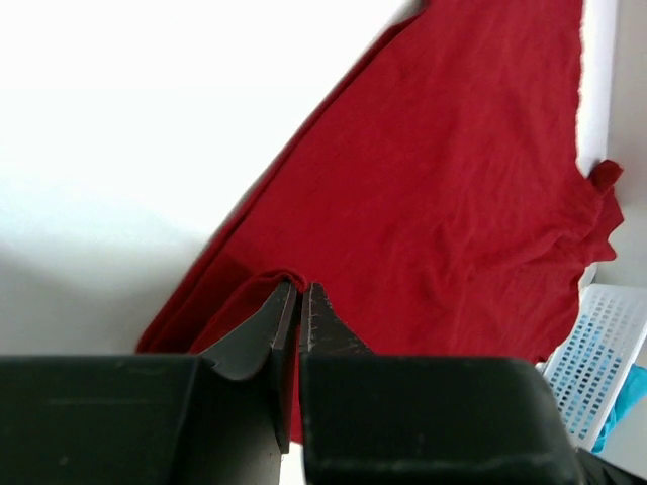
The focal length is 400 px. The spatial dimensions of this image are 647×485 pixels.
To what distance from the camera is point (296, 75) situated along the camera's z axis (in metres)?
0.158

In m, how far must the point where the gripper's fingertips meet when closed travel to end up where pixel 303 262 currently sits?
0.039

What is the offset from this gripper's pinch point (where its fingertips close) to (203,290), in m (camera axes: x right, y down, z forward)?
(-0.038, 0.000, 0.005)

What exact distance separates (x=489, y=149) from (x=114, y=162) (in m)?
0.254

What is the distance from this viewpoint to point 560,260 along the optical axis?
1.512ft

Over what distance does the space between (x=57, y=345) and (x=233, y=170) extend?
8.4 cm

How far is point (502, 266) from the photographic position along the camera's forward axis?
354 millimetres

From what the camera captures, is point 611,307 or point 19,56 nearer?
point 19,56

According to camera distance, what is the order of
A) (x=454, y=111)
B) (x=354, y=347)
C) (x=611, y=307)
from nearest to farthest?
(x=354, y=347) → (x=454, y=111) → (x=611, y=307)

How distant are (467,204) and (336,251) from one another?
12.9cm

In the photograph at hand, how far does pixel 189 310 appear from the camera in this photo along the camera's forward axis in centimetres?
15.3

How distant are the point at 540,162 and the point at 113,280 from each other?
0.370 m

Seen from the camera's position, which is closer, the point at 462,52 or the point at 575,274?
the point at 462,52

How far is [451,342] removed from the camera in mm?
301

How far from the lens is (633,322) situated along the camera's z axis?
0.652 m

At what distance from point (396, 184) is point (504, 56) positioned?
12.6 cm

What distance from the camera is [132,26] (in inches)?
4.52

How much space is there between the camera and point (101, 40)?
111 millimetres

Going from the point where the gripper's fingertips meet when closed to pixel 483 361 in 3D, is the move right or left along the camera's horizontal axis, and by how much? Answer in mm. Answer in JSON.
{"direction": "right", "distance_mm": 20}

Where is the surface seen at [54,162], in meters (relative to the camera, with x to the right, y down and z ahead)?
(-0.075, -0.024, 0.112)

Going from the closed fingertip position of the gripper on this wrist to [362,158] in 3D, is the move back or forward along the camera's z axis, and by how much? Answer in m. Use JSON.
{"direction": "forward", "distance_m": 0.043}

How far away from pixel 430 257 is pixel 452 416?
238mm

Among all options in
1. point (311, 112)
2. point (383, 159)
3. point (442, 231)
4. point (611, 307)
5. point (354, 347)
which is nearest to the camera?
point (354, 347)

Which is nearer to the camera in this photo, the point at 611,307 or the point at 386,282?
the point at 386,282

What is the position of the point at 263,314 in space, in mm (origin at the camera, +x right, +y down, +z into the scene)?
(-14, 18, 107)

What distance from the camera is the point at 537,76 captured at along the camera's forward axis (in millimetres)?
309

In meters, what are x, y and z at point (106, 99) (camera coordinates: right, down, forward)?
(-0.062, -0.043, 0.116)
